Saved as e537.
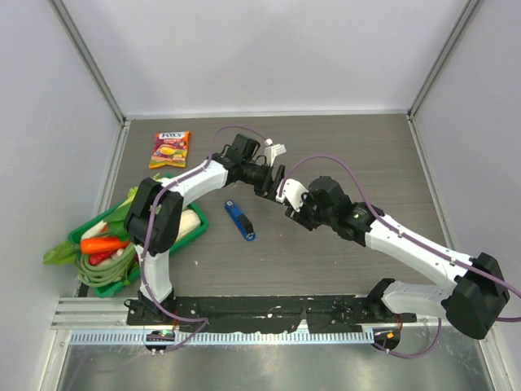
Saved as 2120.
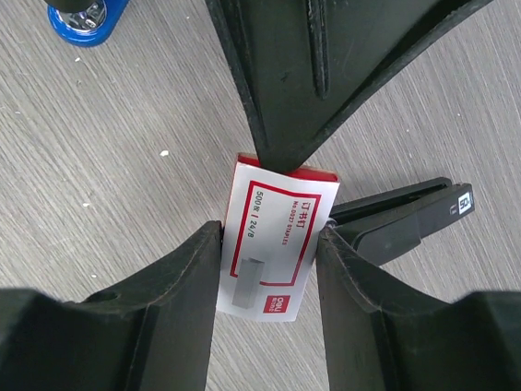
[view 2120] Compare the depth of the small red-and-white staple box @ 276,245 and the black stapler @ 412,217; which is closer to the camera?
small red-and-white staple box
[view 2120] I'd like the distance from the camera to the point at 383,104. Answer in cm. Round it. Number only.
30
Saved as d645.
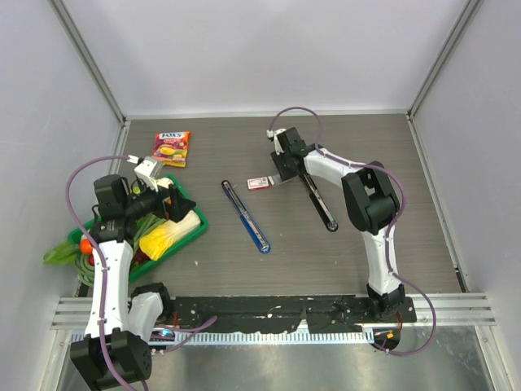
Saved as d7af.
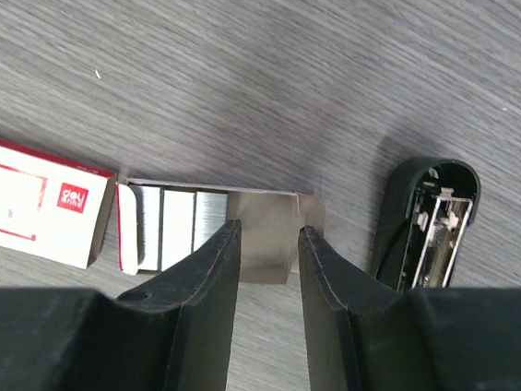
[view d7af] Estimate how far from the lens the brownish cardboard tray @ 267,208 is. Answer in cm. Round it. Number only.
15
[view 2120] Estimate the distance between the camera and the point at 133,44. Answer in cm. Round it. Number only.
24
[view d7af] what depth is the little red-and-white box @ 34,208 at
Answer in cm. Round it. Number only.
14
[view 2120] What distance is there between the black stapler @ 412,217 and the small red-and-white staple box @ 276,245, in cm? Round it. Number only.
15
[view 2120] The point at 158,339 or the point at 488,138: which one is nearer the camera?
point at 158,339
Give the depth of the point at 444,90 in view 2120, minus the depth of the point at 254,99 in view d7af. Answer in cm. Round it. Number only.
17
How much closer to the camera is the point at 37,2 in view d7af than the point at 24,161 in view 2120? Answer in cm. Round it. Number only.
10
